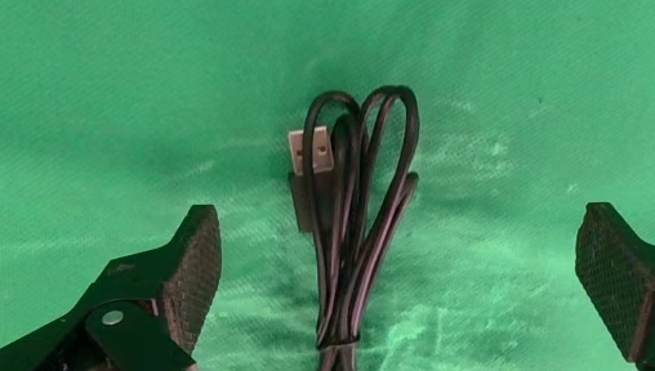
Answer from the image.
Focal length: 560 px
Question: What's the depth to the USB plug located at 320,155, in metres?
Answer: 0.176 m

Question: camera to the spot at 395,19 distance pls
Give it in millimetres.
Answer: 169 mm

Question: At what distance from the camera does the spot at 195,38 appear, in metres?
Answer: 0.167 m

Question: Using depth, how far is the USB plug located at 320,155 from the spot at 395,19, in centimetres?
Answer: 4.7 cm

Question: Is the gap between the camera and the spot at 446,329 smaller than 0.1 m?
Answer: no

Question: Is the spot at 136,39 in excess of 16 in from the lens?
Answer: no

